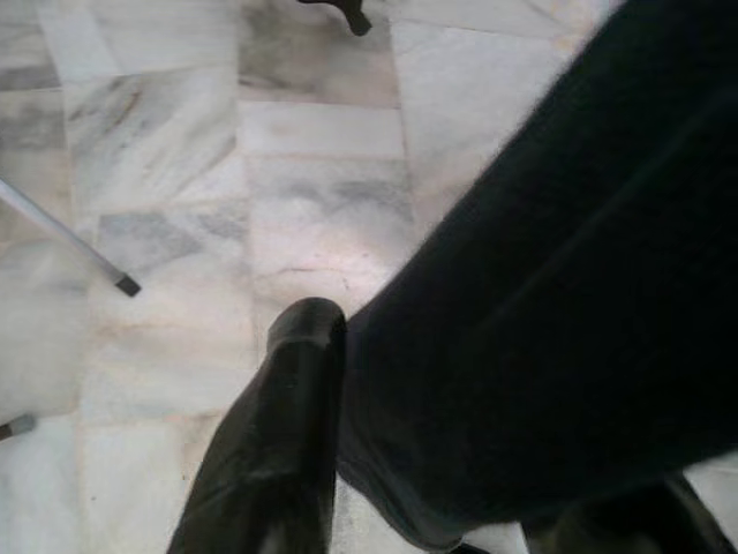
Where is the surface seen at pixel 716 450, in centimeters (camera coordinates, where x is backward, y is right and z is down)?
(-6.7, 4.8, 2.4)

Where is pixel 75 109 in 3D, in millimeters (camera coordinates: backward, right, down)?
(-905, -588, -331)

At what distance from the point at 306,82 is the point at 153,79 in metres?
0.306

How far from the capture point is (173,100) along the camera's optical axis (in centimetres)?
90.6

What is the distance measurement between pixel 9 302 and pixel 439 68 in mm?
878

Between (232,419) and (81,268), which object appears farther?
(81,268)

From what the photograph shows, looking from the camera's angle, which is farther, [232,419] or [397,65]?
[397,65]

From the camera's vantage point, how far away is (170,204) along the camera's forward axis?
829mm

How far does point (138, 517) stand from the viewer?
650 mm

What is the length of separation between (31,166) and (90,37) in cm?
31.4

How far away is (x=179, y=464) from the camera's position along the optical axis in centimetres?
67.3

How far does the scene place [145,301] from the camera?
0.765 m

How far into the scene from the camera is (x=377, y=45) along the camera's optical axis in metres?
0.945

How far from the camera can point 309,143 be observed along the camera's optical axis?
2.845 feet

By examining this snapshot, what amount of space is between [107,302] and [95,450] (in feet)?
0.754

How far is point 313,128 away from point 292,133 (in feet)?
0.130

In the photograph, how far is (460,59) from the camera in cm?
93.1

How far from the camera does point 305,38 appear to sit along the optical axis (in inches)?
37.50

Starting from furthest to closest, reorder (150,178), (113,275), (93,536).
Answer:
1. (150,178)
2. (113,275)
3. (93,536)

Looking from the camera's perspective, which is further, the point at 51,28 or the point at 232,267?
the point at 51,28

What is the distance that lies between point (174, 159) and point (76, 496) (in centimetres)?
56.8

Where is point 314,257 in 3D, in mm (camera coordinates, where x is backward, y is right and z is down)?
(-787, -104, -35)

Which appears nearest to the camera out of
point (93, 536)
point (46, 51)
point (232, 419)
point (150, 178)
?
point (232, 419)
